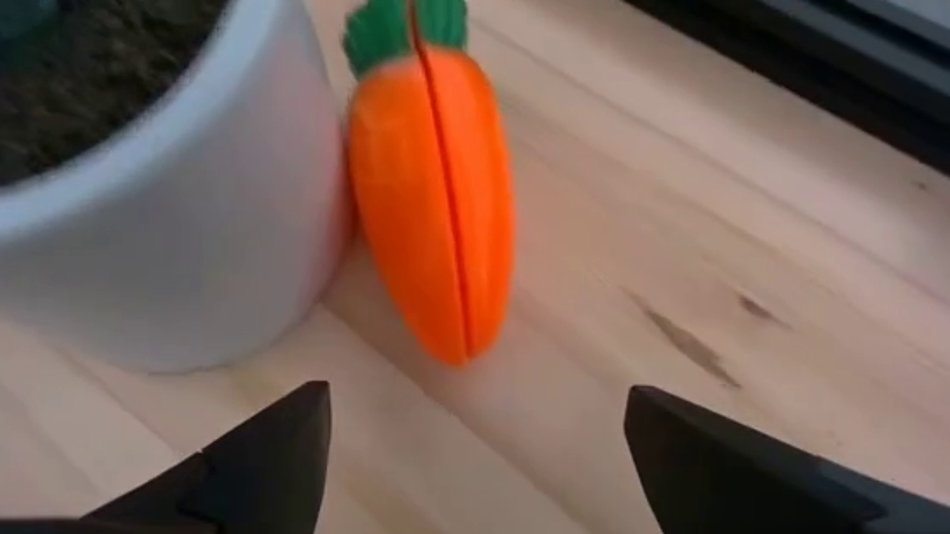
Give the along-axis distance from the fingertip plane to the orange carrot located at x=425, y=135. Answer in inches. Number only.
Answer: 1
in gripper-cam coordinates, is the white pot located at x=157, y=250 an up move or a down move?
Answer: up
To aim the TCP right at the orange carrot located at x=425, y=135, is that up or down in the image?
Answer: up
Relative to where the hand is now, is the white pot located at x=157, y=250 left or right?
Answer: left
